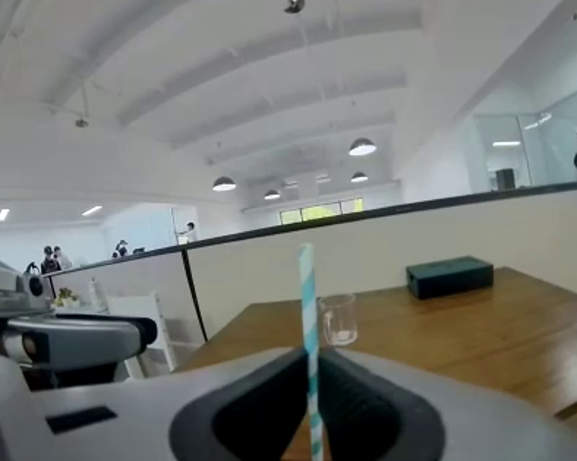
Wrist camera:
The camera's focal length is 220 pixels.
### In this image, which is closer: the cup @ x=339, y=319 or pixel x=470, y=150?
the cup @ x=339, y=319

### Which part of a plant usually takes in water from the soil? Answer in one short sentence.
The roots usually take in water from the soil.

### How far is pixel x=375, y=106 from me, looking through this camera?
14.0 feet

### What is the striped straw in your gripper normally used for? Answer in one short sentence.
It is normally used for sipping drinks.

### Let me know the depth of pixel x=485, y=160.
8.3 feet

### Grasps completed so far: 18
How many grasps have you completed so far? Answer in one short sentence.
I have completed 18 grasps so far.

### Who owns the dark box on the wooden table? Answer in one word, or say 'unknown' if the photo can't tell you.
Unknown

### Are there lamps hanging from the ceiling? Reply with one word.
Yes

